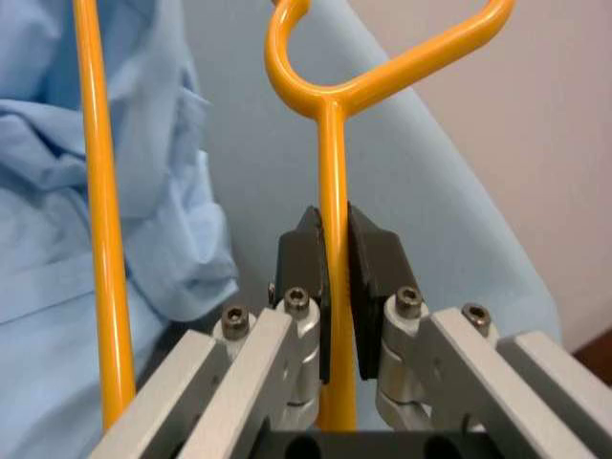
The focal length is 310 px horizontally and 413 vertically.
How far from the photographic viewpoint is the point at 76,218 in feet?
1.022

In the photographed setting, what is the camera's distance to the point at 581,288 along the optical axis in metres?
0.538

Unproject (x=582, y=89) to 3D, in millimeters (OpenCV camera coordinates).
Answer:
(459, -174, 505)

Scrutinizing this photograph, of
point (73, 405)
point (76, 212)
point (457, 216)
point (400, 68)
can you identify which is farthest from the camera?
point (457, 216)

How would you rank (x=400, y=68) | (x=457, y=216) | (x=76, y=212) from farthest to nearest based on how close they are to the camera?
(x=457, y=216)
(x=76, y=212)
(x=400, y=68)

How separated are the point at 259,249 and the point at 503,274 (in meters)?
0.411

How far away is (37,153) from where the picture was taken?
0.285 metres

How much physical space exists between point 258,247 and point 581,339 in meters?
0.595

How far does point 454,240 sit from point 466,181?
0.255ft

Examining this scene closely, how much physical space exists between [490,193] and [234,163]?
0.484m

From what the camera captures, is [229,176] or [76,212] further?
[229,176]

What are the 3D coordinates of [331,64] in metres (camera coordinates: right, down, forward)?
(0.049, -0.215, 0.534)

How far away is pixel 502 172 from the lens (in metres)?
0.565

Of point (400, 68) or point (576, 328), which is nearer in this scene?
point (400, 68)

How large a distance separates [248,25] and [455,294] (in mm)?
503

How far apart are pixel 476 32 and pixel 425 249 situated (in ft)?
1.296

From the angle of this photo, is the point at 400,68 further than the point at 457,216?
No

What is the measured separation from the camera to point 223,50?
59.1 cm

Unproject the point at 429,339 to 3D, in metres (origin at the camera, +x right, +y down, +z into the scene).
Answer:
(0.031, 0.020, 0.076)

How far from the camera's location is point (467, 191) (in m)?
0.496

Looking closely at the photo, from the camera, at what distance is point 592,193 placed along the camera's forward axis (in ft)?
1.698

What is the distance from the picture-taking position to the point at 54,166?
0.962 ft

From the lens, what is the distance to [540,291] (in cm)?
47.6
